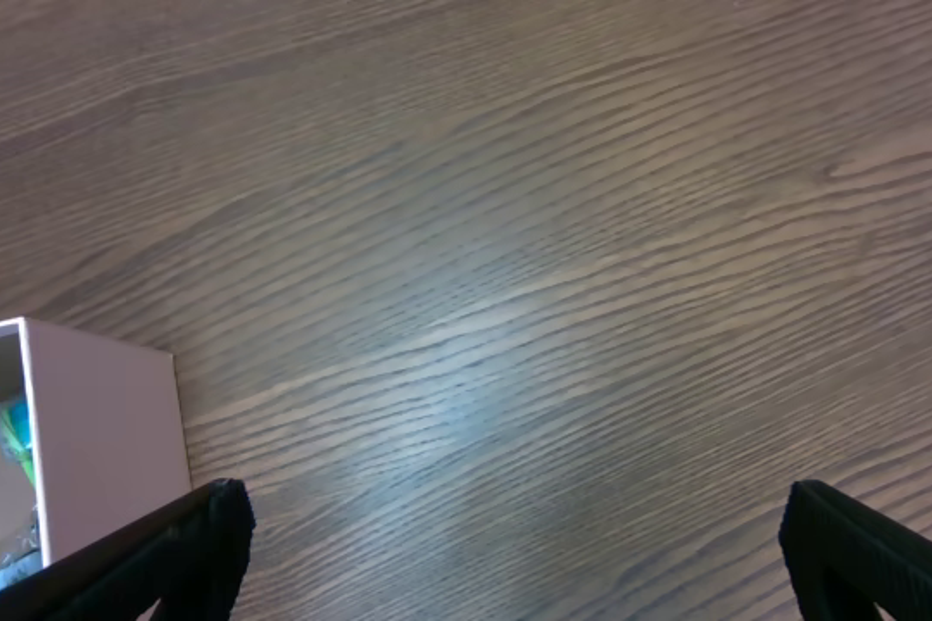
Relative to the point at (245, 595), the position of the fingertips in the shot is higher.
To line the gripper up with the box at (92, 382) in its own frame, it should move 19.4 cm left and 6.7 cm down.
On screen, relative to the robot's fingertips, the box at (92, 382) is higher.
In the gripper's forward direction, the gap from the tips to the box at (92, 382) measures 14.6 cm.
